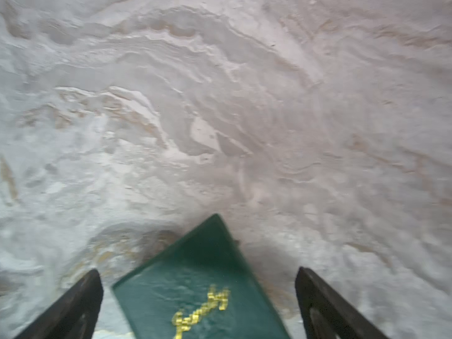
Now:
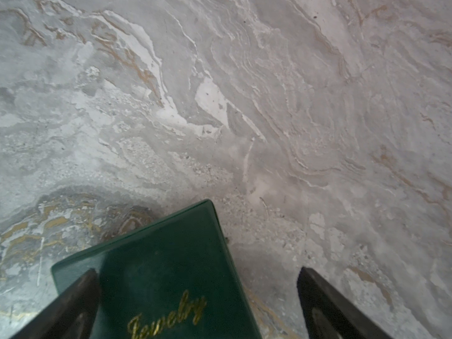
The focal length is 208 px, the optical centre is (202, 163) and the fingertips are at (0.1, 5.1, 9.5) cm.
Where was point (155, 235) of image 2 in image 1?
[180, 250]
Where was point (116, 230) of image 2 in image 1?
[150, 253]
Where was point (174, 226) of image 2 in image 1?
[193, 239]
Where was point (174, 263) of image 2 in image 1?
[198, 267]
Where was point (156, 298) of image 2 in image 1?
[190, 296]
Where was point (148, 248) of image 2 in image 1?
[176, 260]
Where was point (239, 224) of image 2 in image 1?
[245, 227]
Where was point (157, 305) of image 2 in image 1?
[191, 300]
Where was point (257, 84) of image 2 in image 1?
[237, 111]
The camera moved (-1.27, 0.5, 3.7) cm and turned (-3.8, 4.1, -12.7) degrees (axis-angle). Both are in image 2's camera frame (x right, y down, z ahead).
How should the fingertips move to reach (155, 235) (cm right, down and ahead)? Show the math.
In image 1: (180, 250)
Lens distortion: small
With the camera's turn undone = (180, 250) rotated by (3.8, -4.1, 12.7) degrees = (149, 227)
Shift in y = 227 - 235 = -8 px, too small to triangulate
Depth by eye ≈ 10.7 cm
Right of the camera ≈ -2.4 cm
Down from the camera ≈ 3.5 cm
From the fingertips = (right, down, depth) - fingertips = (-2.4, 3.5, 10.7) - (0.1, 5.1, 9.5) = (-2.5, -1.6, 1.2) cm
Between the fingers? no
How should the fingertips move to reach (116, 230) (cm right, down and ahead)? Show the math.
In image 1: (150, 253)
Lens distortion: small
With the camera's turn undone = (150, 253) rotated by (3.8, -4.1, 12.7) degrees = (118, 224)
Shift in y = 224 - 230 = -6 px, too small to triangulate
Depth by eye ≈ 13.9 cm
Right of the camera ≈ -5.7 cm
Down from the camera ≈ 4.2 cm
From the fingertips = (right, down, depth) - fingertips = (-5.7, 4.2, 13.9) - (0.1, 5.1, 9.5) = (-5.8, -0.9, 4.4) cm
Between the fingers? no
